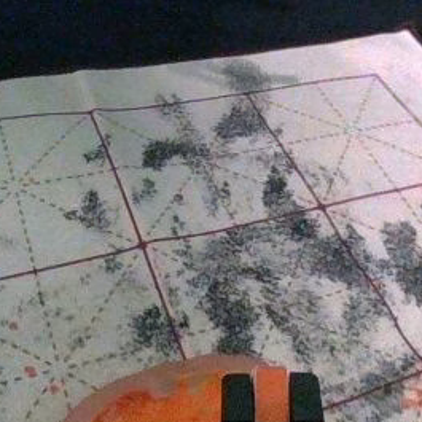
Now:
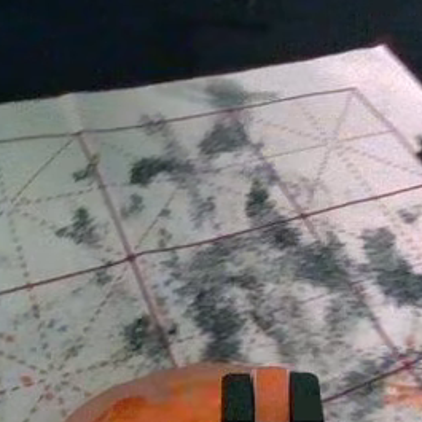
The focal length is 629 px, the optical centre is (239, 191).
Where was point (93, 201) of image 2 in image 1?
[103, 184]
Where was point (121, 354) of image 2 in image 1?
[130, 346]
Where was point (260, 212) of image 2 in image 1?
[277, 201]
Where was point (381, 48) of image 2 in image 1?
[406, 33]
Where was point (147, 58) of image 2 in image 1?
[163, 35]
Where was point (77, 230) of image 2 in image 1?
[87, 213]
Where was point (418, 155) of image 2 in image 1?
out of view
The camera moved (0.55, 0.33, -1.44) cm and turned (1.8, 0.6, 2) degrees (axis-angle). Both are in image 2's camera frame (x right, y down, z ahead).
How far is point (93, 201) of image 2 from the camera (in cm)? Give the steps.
In image 1: (103, 184)
Lens distortion: small
Without the rotation = (103, 184) rotated by (-1.8, -0.6, -2) degrees = (96, 209)
Disparity in y = 209 - 201 = 8 px, too small to triangulate
Depth by eye ≈ 33.3 cm
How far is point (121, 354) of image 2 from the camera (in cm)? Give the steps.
In image 1: (130, 346)
Lens distortion: small
Without the rotation = (130, 346) rotated by (-1.8, -0.6, -2) degrees = (128, 371)
Disparity in y = 371 - 354 = 17 px
Pixels from centre = 371 - 191 = 180 px
Depth = (focal length × move down - pixels from centre × move ahead) / disparity = (629 × 0.33 - 180 × (-1.44)) / 17 = (207.57 - (-259.2)) / 17 = 466.77 / 17 = 27.5 cm
